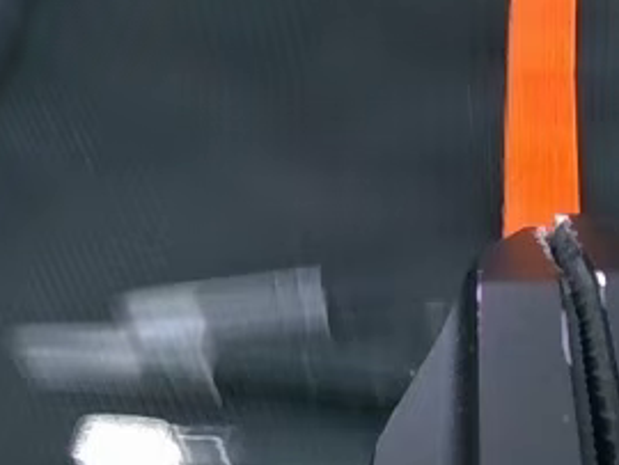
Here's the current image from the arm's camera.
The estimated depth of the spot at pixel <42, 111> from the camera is 15.3 centimetres.
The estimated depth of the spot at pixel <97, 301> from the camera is 12.9 centimetres.
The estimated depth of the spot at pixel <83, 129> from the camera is 15.1 centimetres.
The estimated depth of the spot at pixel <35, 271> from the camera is 13.6 centimetres.
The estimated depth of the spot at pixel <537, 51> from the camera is 14.0 centimetres.
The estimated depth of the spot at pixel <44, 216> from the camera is 14.2 centimetres.
